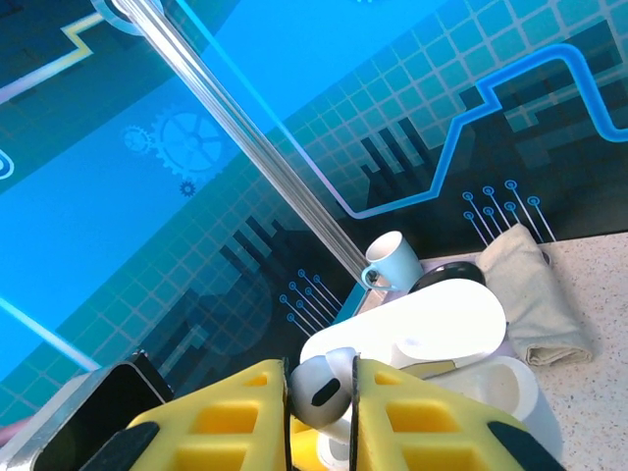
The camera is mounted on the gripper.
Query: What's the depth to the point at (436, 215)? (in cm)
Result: 72.0 cm
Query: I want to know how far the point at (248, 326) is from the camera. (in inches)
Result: 30.0 in
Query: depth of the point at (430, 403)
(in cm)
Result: 6.9 cm
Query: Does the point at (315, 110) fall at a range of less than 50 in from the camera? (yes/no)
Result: Yes
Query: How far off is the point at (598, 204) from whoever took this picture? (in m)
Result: 0.544 m
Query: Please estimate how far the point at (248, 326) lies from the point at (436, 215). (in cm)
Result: 42.1 cm
